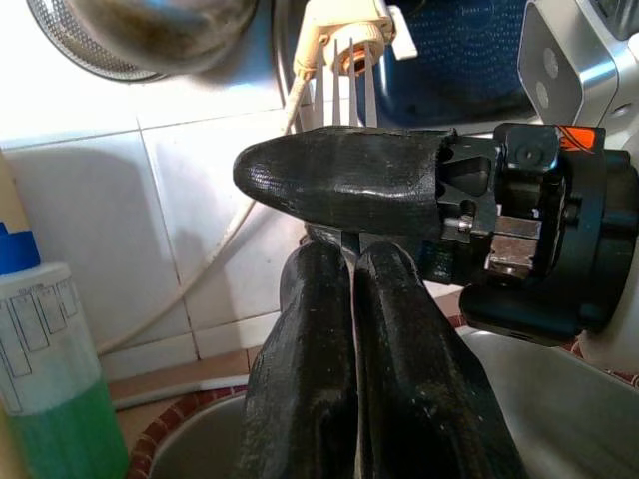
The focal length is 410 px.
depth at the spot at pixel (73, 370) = 27.2 centimeters
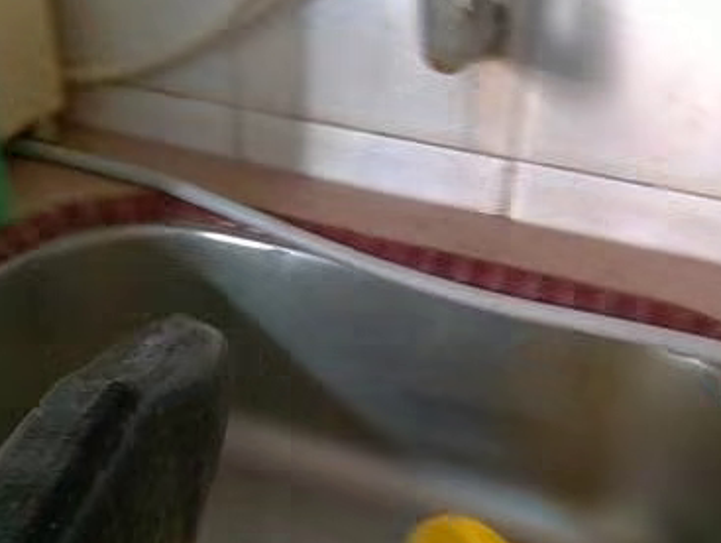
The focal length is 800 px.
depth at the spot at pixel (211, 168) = 52.1 centimeters
